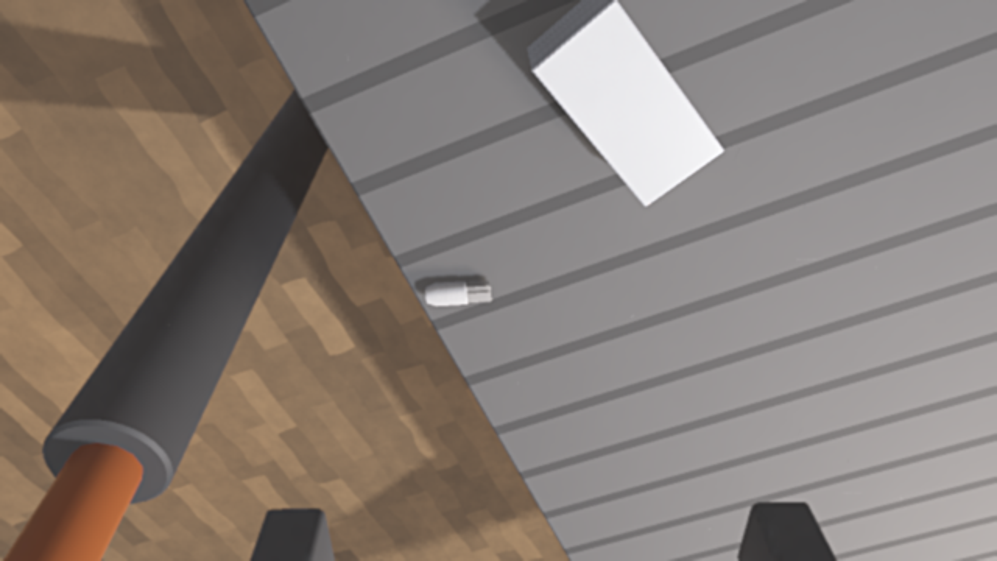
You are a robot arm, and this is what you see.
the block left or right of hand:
Right
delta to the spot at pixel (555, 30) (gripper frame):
Right: 2.7 cm / up: 2.7 cm / forward: 28.0 cm
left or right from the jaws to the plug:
Left
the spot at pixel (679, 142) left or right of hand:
Right
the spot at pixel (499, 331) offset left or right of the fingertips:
Left: 0.1 cm
